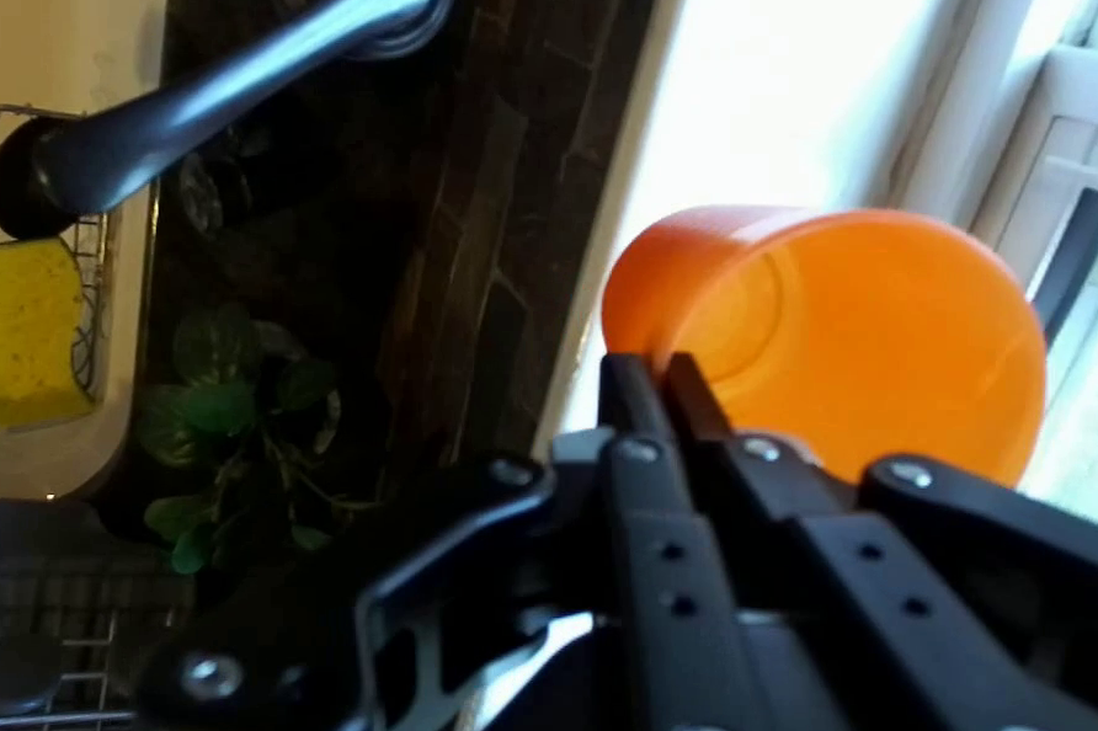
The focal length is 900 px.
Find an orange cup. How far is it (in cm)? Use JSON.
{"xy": [848, 316], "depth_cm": 20.3}
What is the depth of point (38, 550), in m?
0.530
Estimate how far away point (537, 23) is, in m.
0.377
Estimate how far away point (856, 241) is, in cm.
19.2
